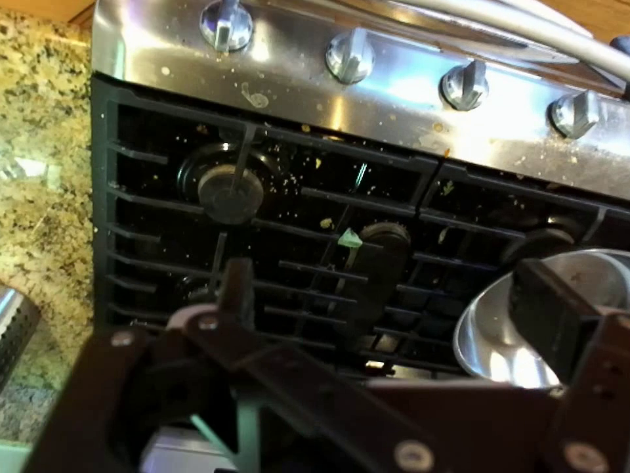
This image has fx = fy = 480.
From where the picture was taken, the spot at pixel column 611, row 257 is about 58.4 centimetres away.
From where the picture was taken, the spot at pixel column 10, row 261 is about 64.0 centimetres away.
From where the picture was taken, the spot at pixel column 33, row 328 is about 70.2 centimetres away.
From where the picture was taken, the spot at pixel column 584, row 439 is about 7.3 centimetres away.
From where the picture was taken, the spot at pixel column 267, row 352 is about 9.6 centimetres away.
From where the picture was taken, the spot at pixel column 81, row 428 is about 7.9 centimetres away.
